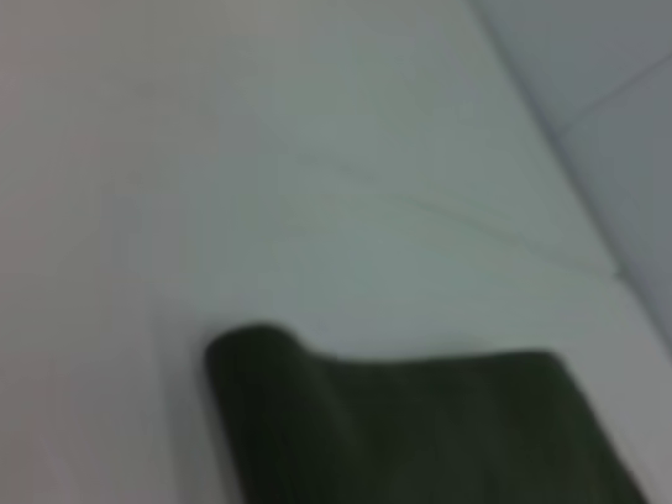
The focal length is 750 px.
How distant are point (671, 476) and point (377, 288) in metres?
0.33

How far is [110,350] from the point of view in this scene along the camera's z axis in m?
0.25

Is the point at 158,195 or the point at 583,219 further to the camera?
the point at 583,219

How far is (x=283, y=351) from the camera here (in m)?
0.30

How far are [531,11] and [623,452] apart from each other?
1.902ft

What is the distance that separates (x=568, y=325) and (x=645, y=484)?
130 millimetres

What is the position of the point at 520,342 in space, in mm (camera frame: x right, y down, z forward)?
(125, 62, 512)

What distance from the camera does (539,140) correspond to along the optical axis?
88.8 centimetres

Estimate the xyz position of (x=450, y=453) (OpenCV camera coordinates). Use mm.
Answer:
(52, 93, 347)

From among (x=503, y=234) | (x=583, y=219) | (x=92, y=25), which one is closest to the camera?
(x=92, y=25)

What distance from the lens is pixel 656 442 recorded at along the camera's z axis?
1.975 ft

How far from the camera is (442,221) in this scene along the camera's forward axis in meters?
0.53

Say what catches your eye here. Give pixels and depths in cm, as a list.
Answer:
- shirt (424, 452): 33.2 cm

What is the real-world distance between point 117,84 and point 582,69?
26.29 inches

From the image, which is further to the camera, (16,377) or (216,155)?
(216,155)

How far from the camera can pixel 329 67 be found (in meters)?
0.53

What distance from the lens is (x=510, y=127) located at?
0.82 m

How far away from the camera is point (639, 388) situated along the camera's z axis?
2.125 feet
